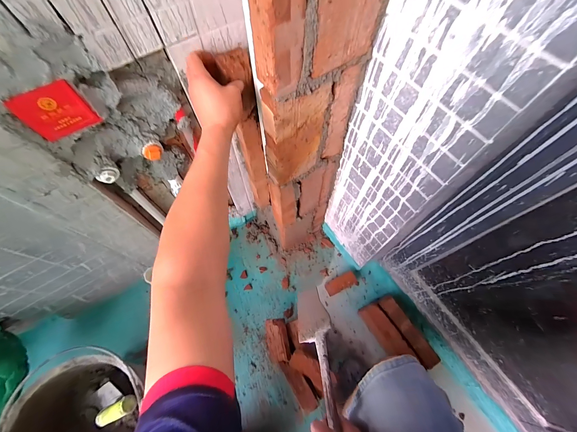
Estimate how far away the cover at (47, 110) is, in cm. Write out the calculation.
Edges: (3, 101), (102, 121)
Real size ≈ 14.9 cm
Size in pixels = √((102 − 3)² + (121 − 101)²) = 101 px
Focal length ≈ 260 px
Depth = focal length × real size ÷ size in pixels = 260 × 14.9 ÷ 101 = 38.4 cm
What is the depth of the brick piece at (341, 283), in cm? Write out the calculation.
Edges: (325, 290), (356, 276)
Real size ≈ 11.7 cm
Size in pixels = √((356 − 325)² + (290 − 276)²) = 34 px
Depth = focal length × real size ÷ size in pixels = 260 × 11.7 ÷ 34 = 89.5 cm
